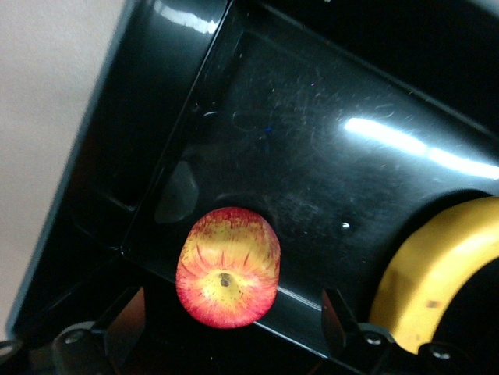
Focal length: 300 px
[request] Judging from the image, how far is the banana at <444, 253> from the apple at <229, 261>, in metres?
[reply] 0.139 m
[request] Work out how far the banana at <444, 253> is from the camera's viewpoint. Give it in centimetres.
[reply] 19.4 cm
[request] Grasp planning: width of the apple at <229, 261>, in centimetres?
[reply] 6.0 cm
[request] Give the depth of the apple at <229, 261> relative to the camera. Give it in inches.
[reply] 6.8 in
